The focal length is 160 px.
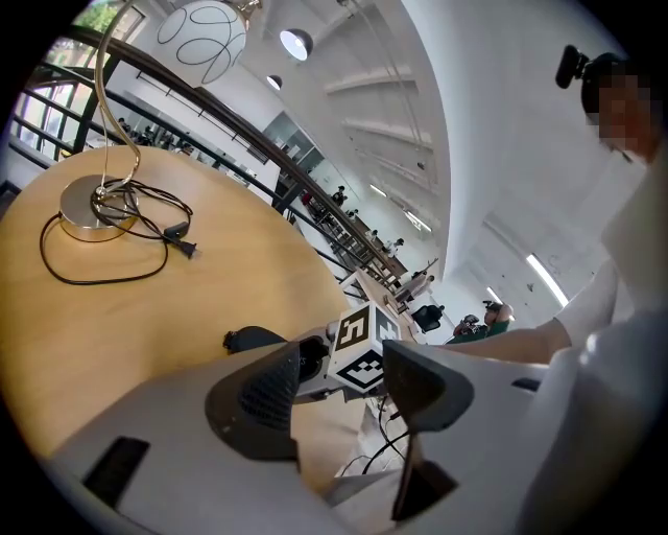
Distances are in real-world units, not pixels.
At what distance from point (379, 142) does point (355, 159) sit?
5.750ft

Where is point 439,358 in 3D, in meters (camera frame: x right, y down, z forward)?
(0.044, 0.038, 0.055)

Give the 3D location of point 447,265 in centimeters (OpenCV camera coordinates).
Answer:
(303.3, -7.2, 382.2)

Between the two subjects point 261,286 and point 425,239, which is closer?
point 261,286

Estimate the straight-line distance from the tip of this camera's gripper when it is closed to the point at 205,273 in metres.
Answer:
0.291

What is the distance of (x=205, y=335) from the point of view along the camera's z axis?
0.182 meters

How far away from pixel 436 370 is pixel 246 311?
0.314 meters

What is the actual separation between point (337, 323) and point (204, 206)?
45.9 cm

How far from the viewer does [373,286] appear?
1.497m

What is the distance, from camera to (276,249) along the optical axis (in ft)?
1.732

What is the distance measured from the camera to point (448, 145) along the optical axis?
1.039 meters

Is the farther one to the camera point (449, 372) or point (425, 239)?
point (425, 239)

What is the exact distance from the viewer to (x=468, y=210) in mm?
2122

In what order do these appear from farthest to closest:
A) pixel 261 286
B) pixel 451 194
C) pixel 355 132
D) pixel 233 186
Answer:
pixel 355 132 → pixel 451 194 → pixel 233 186 → pixel 261 286

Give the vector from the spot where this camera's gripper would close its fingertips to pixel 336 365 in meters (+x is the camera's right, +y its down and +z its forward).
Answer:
(-0.008, 0.052, 0.046)

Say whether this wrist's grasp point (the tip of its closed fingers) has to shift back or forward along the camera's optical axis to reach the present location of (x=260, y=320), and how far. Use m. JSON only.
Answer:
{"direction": "forward", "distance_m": 0.180}

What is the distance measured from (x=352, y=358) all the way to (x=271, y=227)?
1.999 ft

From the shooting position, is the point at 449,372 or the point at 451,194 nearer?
the point at 449,372

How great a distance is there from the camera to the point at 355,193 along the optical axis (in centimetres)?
560.8

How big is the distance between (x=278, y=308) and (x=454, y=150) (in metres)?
1.924

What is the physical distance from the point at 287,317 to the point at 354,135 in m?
6.300

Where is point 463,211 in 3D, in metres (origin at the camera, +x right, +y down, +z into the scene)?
(2.064, -0.924, 2.074)

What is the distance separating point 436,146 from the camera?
1.167 m

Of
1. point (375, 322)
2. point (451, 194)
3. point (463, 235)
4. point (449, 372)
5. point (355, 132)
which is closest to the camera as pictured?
point (449, 372)

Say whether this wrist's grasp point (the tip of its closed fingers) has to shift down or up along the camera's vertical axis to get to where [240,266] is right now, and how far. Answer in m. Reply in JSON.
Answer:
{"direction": "up", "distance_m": 0.057}

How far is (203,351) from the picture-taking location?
166 mm

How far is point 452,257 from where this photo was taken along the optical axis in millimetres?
3533
